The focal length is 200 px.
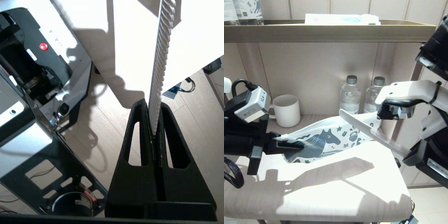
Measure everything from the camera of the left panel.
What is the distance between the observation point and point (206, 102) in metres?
1.093

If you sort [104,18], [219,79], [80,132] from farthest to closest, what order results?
[80,132] → [219,79] → [104,18]

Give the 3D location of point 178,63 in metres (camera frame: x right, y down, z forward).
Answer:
(0.083, -0.060, 0.242)

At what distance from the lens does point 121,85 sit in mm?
246

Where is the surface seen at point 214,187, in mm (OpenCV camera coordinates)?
(696, 511, 1283)

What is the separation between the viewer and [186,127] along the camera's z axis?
1135 mm

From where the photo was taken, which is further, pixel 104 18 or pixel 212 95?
pixel 212 95

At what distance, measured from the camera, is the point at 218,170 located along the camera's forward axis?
4.073 ft

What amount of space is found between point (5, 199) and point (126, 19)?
131.8 centimetres

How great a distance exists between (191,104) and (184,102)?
4.6cm

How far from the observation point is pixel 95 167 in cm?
117.9

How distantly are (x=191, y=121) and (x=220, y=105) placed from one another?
190mm

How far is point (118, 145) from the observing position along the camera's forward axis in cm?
114.6

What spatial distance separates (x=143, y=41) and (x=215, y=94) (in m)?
1.011

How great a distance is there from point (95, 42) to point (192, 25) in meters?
0.117

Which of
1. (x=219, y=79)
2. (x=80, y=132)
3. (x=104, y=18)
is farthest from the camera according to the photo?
(x=80, y=132)

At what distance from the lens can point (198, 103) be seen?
1.095 metres

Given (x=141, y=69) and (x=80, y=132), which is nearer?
(x=141, y=69)

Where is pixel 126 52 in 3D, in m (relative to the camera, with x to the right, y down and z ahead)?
(0.017, -0.069, 0.236)

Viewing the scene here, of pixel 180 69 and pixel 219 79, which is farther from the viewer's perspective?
pixel 219 79

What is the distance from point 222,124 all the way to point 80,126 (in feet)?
2.739

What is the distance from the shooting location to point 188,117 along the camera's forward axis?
1.116m

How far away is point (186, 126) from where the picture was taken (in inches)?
44.65
